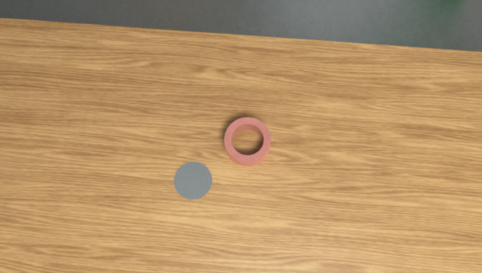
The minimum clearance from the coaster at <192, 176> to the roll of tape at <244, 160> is 5.7cm.
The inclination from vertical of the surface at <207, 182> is 90°.
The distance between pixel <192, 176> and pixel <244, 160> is 13.4cm.
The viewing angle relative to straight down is 16°.
